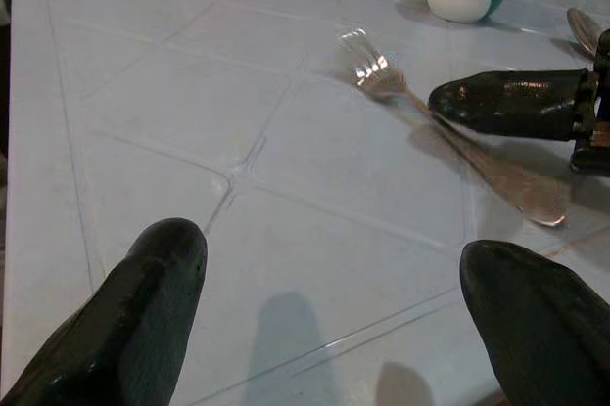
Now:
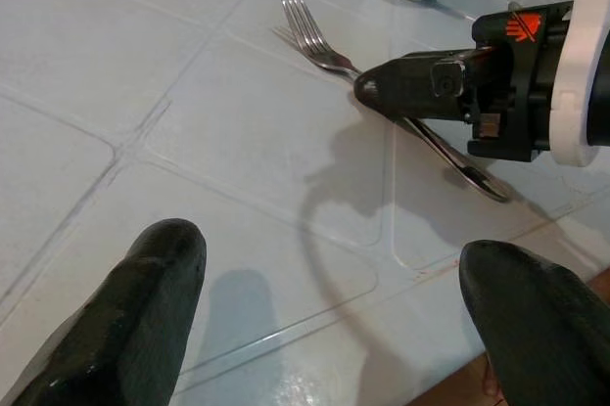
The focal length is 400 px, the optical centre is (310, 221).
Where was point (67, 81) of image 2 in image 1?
[184, 131]
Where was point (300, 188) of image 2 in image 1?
[385, 200]
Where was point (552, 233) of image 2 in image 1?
out of view
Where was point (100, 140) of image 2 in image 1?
[216, 174]
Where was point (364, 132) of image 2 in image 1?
[437, 147]
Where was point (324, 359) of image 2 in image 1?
[428, 343]
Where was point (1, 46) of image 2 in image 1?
[134, 110]
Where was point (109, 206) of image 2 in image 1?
[231, 225]
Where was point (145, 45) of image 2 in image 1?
[239, 95]
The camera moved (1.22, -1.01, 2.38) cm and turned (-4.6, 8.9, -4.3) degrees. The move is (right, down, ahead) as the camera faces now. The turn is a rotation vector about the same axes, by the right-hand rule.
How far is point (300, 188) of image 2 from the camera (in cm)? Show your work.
In image 1: (385, 200)
Lens distortion: small
Corrected for the turn = (385, 200) rotated by (4.6, -8.9, 4.3) degrees = (325, 172)
Disparity in x = 325 - 300 = 25 px
Pixels from centre = 325 - 310 = 15 px
Depth = (focal length · move right - pixels from centre · move ahead) / disparity = (400 · 1.22 - 15 · 2.38) / 25 = (488 - 35.7) / 25 = 452.3 / 25 = 18.1 cm
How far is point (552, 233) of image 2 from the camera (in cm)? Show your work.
In image 1: out of view, so can't triangulate
Estimated depth ≈ 20.2 cm
